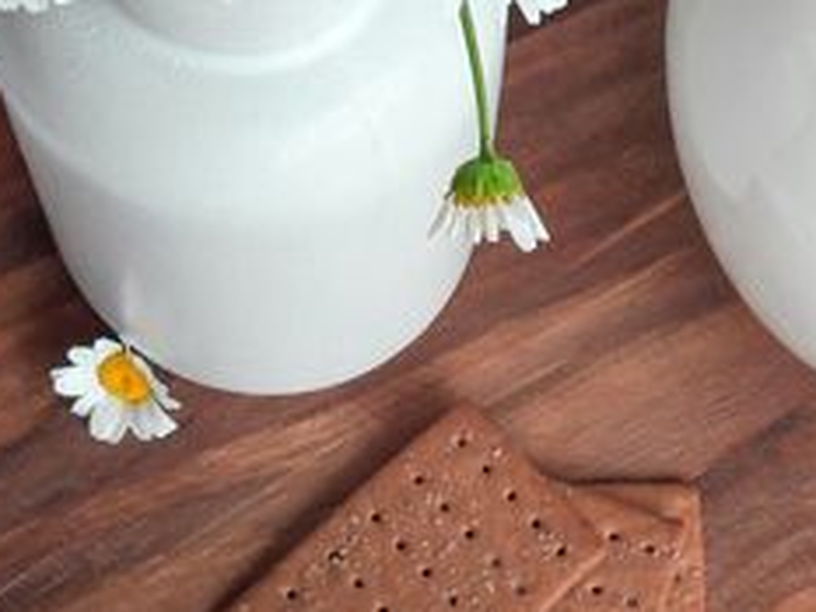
The surface at (5,512) or the white ceramic vase: which one is farther away from the camera?
1. the surface at (5,512) 2. the white ceramic vase
Answer: 1. the surface at (5,512)
How distant is the surface at (5,512) from the square cracker @ (404,592)?
1. 0.191 meters 2. 0.313 meters 3. 0.071 meters 4. 0.116 meters
Answer: 3. 0.071 meters
Find the depth of the square cracker @ (404,592).
1. 0.685 meters 2. 0.384 meters
Answer: 1. 0.685 meters
Find the distance between the surface at (197,484) and the camera.
1. 0.168 meters 2. 0.690 meters 3. 0.431 meters 4. 0.269 meters
Answer: 2. 0.690 meters
Distance between the surface at (723,564) and the white ceramic vase @ (253,159) please
1. 0.082 meters 2. 0.144 meters 3. 0.441 meters 4. 0.252 meters
Answer: 2. 0.144 meters
